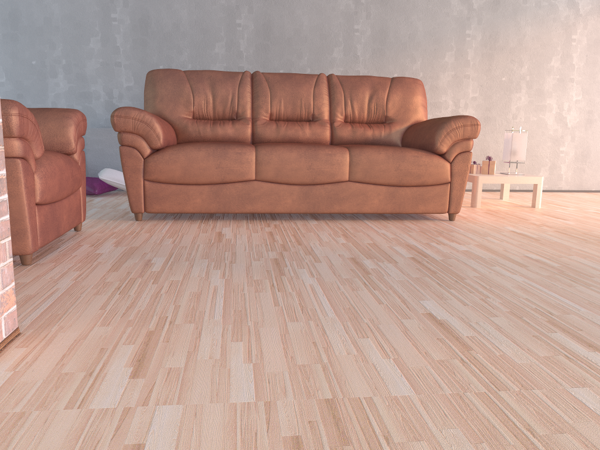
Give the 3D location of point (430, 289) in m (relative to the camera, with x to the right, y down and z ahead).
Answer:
(0.45, 0.22, 1.80)

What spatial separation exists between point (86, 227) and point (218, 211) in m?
0.73

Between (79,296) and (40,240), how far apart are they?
0.55 meters

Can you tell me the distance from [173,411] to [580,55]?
17.4 ft

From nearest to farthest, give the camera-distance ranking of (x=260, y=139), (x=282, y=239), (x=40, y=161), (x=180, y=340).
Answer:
(x=180, y=340) → (x=40, y=161) → (x=282, y=239) → (x=260, y=139)

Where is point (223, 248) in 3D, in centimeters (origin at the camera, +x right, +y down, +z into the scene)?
(-35, 11, 237)

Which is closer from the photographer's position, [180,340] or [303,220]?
[180,340]

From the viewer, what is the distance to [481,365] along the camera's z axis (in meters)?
1.21

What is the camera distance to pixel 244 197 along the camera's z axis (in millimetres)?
3064

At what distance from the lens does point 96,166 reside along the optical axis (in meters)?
4.44

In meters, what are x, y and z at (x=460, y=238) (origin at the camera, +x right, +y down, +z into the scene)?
(0.84, 0.07, 2.73)

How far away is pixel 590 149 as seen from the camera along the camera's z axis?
5.14 metres

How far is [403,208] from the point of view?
3194mm

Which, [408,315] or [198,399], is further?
[408,315]

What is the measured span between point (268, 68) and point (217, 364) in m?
3.85

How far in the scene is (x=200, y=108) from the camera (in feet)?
11.9

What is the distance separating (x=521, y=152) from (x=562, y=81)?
147cm

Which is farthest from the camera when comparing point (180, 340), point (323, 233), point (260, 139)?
point (260, 139)

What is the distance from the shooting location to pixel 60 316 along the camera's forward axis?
148 cm

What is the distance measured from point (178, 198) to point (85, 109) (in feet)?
6.78

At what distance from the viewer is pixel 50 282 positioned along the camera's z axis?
1.80m

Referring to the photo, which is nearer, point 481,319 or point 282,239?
point 481,319

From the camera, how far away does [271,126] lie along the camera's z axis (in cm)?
361
